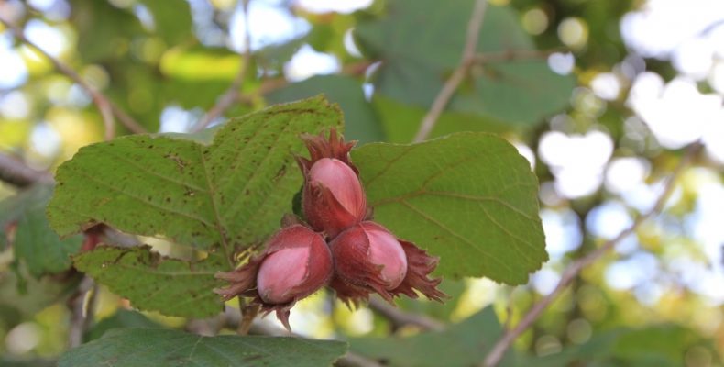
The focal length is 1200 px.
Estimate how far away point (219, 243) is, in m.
0.341
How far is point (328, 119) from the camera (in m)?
0.318
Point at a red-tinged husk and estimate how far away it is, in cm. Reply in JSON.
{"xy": [297, 292], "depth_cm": 28.6}
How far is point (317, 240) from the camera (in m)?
0.292
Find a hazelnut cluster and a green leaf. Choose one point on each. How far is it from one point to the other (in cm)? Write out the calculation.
Hazelnut cluster: at (332, 243), depth ~ 29.7 cm
Green leaf: at (193, 180), depth ~ 32.3 cm
Gap in the image plane ~ 4.1 cm
Depth gap = 32.3 - 29.7 = 2.6 cm
Straight-line distance = sqrt(gap in the image plane**2 + depth gap**2) = sqrt(4.1**2 + 2.6**2) = 4.9 cm
